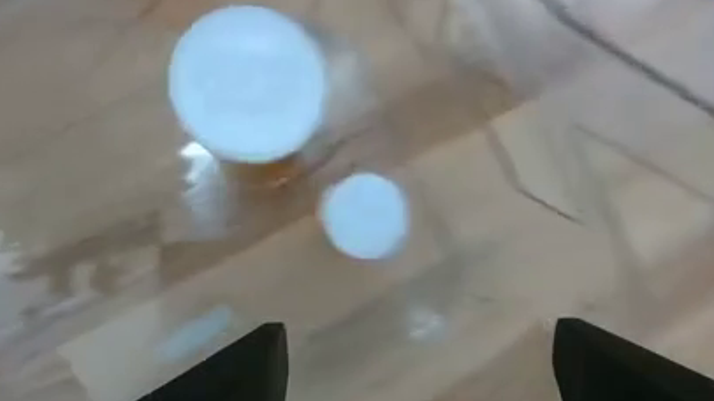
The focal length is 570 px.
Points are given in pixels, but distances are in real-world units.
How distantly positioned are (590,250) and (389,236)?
130mm

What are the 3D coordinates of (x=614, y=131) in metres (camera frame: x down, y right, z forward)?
(-0.032, 0.120, 0.265)

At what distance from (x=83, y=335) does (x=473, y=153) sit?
0.179 metres

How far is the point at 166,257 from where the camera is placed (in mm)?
230

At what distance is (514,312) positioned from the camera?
255mm

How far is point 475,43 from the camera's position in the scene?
0.254 m

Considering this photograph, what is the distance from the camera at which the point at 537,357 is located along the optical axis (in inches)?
10.09

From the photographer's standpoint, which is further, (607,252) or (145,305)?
(607,252)

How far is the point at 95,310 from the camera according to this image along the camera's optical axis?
0.738 ft

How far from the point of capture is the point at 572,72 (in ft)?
0.857

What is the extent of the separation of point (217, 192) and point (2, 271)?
87 mm

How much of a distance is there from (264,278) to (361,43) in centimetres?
10.7

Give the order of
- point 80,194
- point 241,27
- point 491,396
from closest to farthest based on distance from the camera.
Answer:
point 241,27 < point 80,194 < point 491,396

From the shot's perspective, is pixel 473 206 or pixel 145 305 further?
pixel 473 206

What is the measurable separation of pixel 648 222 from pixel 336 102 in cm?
15.7

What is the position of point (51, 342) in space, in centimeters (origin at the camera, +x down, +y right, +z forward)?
(5.6, -12.1, 22.2)

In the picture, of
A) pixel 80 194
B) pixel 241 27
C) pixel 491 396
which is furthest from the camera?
pixel 491 396

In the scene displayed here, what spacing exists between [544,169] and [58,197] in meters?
0.205

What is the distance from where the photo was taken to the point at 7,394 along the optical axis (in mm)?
219

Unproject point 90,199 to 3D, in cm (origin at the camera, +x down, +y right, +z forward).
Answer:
(0.0, -10.5, 22.6)

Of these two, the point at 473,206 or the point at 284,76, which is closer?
the point at 284,76

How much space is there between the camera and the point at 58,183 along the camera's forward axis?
0.224 meters

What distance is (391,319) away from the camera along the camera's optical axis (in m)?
0.245
